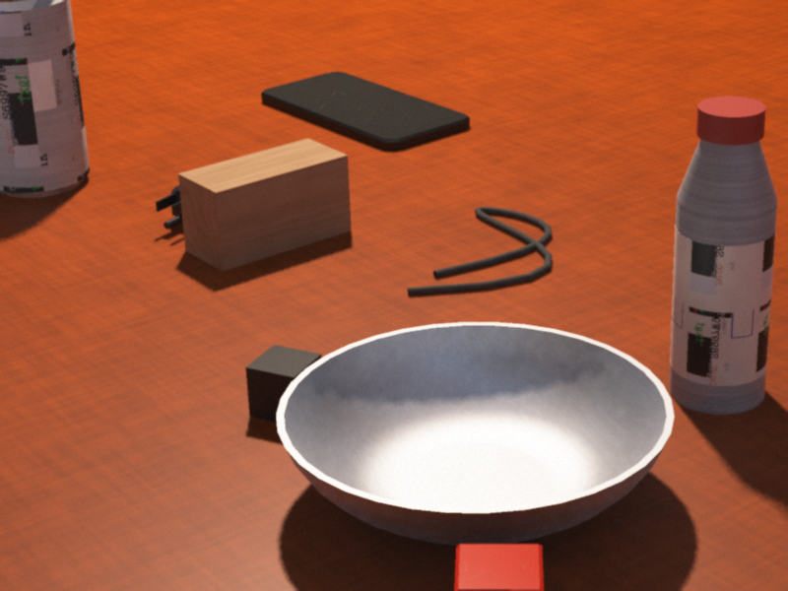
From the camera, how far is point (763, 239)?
2.471 ft

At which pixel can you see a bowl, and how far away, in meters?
[475,429], 0.770 meters

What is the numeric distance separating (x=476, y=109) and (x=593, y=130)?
0.096 meters

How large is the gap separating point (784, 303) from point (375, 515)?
33.2 cm

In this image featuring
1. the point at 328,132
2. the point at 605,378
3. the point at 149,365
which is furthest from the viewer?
the point at 328,132

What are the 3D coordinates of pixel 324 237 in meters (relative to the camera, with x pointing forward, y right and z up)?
(0.997, -0.042, 0.034)

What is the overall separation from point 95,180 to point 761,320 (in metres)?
0.503

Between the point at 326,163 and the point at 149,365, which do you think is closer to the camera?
the point at 149,365

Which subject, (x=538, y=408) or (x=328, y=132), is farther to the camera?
(x=328, y=132)

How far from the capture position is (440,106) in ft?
3.916

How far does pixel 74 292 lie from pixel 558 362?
1.006 ft

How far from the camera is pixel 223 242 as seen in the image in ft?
3.124

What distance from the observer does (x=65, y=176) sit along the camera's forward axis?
42.31 inches

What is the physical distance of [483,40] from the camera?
1.374 metres

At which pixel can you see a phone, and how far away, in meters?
[365,110], 1.191 meters

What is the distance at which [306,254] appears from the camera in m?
0.977

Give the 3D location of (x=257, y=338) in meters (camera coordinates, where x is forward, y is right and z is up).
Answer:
(0.877, -0.072, -0.023)

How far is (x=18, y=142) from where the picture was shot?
1055 millimetres

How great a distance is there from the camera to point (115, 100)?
1260mm
